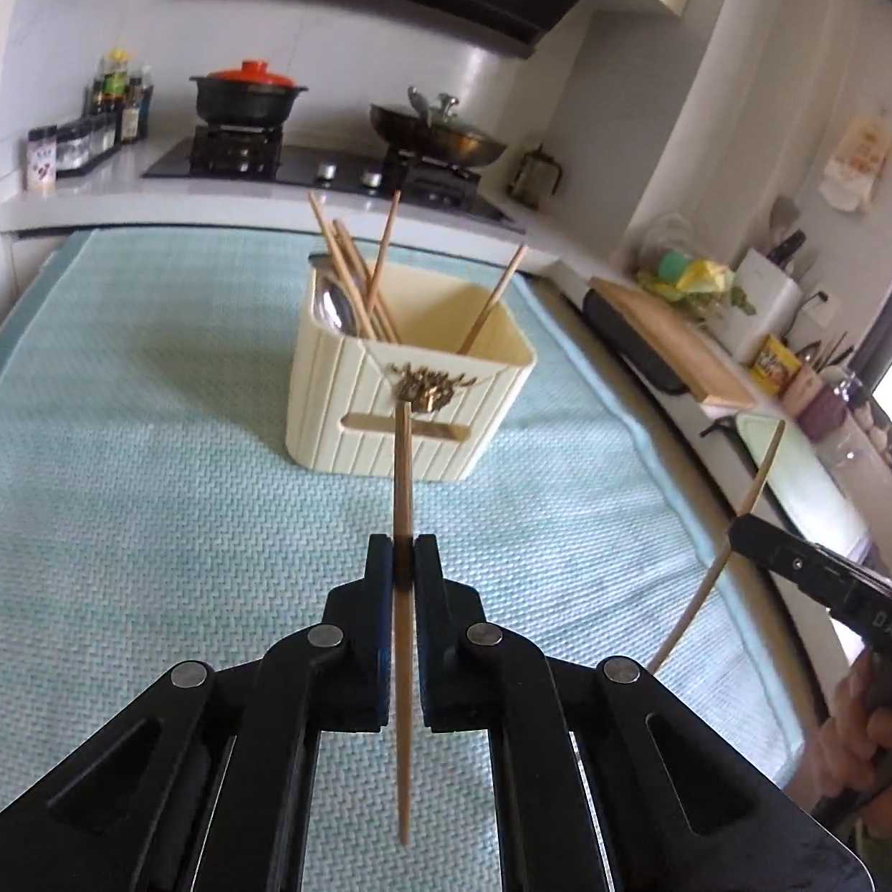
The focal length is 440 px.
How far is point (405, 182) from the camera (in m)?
0.83
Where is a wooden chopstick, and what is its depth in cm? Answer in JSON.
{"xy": [471, 337], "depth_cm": 36.1}
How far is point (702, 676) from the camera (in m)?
0.29
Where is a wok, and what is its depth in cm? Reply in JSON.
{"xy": [439, 137], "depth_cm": 72.5}
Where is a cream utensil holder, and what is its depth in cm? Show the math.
Position in the image: (344, 379)
Endpoints: (294, 361), (522, 385)
Size in pixels = √((522 - 294)² + (385 - 361)²) = 229 px
True size ≈ 15.7 cm
Distance from the camera = focal length · true size / size in pixels = 440 · 15.7 / 229 = 30.2 cm
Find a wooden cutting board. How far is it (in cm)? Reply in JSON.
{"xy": [658, 324], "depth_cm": 64.1}
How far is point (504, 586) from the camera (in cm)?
31.0
